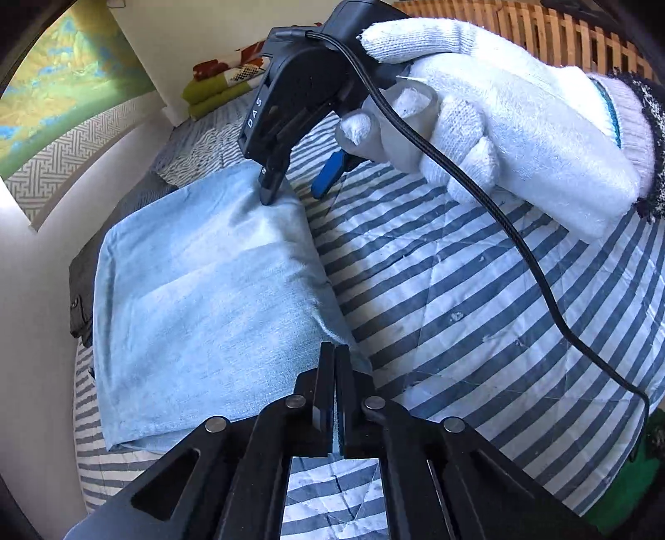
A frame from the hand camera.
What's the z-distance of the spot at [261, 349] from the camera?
5.2 inches.

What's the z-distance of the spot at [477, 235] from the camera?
6.9 inches.

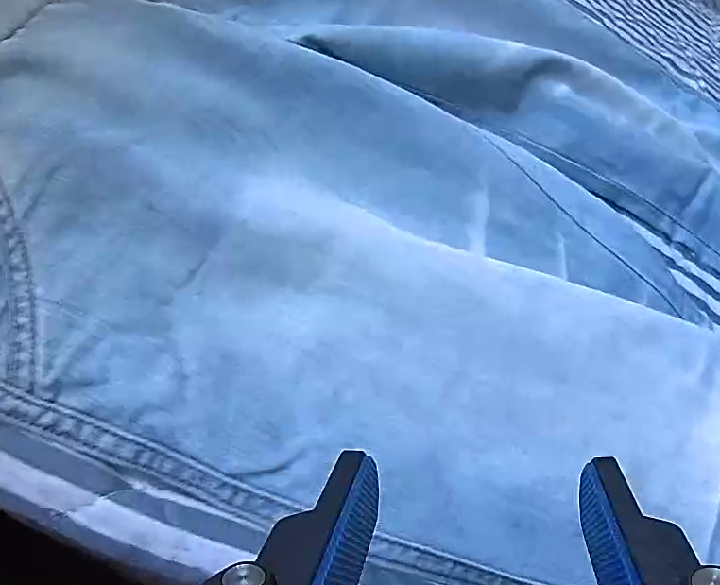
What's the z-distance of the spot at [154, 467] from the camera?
6.8 inches.

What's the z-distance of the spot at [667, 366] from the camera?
10.1 inches.

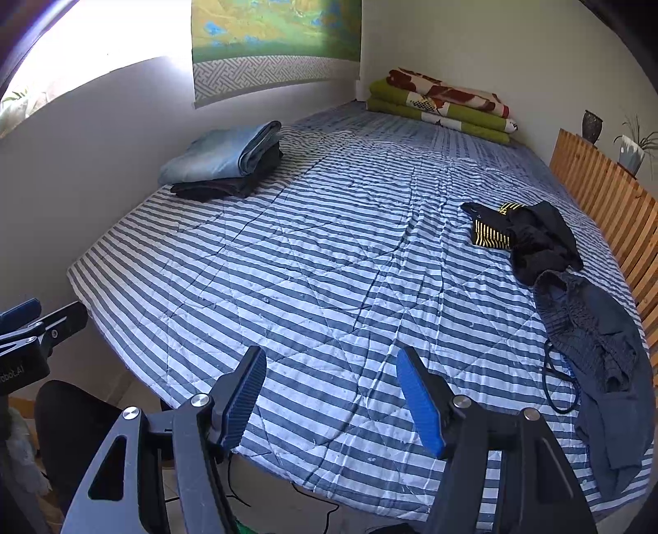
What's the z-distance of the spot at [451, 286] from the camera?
13.2 inches.

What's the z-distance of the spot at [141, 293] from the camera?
13.1 inches.

